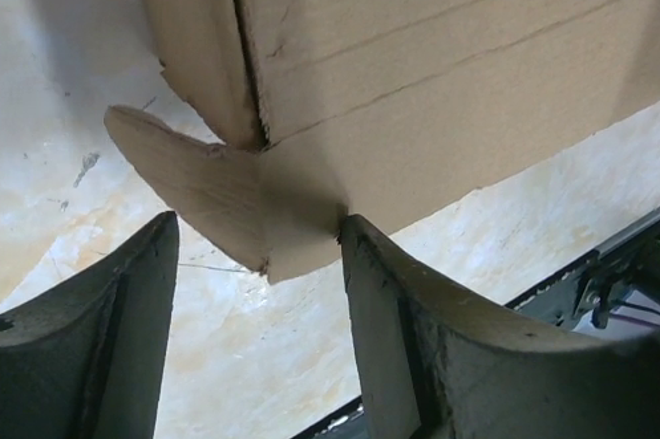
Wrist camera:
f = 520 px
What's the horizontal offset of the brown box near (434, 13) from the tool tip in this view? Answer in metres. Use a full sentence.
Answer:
The arm's lateral step to align the jaws with the brown box is 0.040 m right.
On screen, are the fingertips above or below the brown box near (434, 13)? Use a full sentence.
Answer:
The fingertips appear below the brown box near (434, 13) in the photo.
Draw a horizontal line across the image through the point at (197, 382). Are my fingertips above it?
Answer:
Yes.
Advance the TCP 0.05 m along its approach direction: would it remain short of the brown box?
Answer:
no
